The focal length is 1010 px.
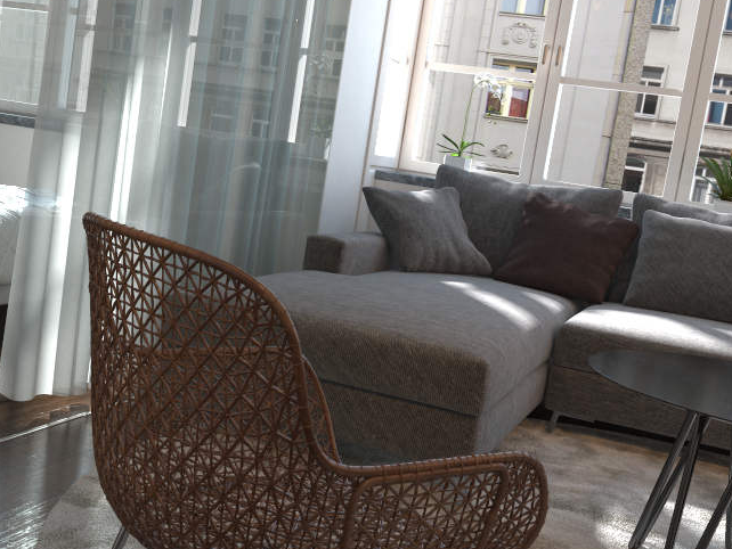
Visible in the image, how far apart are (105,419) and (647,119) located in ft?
199

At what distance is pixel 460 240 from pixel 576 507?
1647 millimetres

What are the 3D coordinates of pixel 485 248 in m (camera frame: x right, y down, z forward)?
(0.51, -0.11, 4.33)

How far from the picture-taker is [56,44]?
2530 mm

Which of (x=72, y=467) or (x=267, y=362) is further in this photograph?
(x=72, y=467)

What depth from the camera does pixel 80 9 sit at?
8.51 ft

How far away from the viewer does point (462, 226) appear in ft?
14.2

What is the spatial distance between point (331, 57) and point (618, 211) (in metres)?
1.37

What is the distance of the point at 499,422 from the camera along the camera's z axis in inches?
112

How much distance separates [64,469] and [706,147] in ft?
193

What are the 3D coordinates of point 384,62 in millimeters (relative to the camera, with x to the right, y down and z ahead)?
(87, -998, 4751)

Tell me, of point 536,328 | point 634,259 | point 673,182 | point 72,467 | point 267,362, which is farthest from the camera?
point 673,182

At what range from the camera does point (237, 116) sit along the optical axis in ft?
11.5

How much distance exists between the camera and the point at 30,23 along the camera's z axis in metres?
2.42

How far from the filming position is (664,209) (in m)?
4.24

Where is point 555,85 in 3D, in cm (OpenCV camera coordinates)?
(92, -92, 494)

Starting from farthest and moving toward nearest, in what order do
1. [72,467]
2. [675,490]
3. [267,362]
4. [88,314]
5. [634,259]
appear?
1. [634,259]
2. [675,490]
3. [88,314]
4. [72,467]
5. [267,362]

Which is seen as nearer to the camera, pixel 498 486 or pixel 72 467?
pixel 498 486

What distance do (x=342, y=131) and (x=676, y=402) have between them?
2653 mm

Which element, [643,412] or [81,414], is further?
[643,412]

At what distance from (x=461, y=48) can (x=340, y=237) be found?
61.6 m

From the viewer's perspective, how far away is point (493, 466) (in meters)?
1.54

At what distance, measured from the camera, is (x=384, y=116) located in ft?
116
